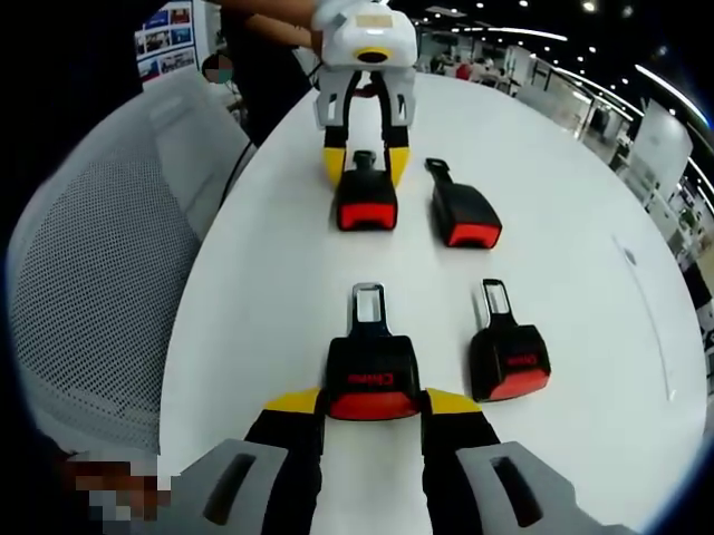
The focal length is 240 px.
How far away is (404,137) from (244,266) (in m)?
0.191

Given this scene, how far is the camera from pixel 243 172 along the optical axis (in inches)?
10.72

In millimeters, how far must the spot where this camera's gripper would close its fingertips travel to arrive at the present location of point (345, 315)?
51

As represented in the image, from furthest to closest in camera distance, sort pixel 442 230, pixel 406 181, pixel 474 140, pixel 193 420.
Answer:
pixel 474 140 → pixel 406 181 → pixel 442 230 → pixel 193 420

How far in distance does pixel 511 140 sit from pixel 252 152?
20.05 inches

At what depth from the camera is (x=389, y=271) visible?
180 mm

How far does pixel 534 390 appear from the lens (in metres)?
0.106

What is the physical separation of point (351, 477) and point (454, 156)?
378 millimetres

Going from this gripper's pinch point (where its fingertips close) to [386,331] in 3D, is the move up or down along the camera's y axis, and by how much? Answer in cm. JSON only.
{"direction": "up", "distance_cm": 2.8}

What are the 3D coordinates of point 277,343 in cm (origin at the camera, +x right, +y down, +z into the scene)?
(-5.9, 4.6, 14.7)

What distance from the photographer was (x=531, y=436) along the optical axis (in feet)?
0.341

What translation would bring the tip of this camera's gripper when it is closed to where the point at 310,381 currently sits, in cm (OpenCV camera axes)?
(-3.8, 0.4, 0.8)

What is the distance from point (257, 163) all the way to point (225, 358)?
0.878 feet

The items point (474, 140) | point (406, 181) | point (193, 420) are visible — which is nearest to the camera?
point (193, 420)

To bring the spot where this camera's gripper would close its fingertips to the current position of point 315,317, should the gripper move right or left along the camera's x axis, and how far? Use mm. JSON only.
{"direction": "left", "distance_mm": 38}

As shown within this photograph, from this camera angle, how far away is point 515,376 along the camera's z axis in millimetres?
105

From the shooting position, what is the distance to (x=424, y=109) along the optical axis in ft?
1.443

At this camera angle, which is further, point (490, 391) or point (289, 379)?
point (289, 379)

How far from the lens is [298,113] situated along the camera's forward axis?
1.378 feet

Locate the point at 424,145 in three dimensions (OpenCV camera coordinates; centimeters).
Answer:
(9.0, -19.6, 31.1)

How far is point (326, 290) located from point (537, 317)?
0.173 m

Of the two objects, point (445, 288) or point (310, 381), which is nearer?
point (310, 381)

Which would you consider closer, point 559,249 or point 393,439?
point 393,439

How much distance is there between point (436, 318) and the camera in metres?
0.158

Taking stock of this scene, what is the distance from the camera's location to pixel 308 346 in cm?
14.6

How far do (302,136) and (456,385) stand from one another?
39.3 centimetres

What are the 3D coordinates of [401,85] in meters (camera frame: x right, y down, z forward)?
(0.035, -0.184, 0.173)
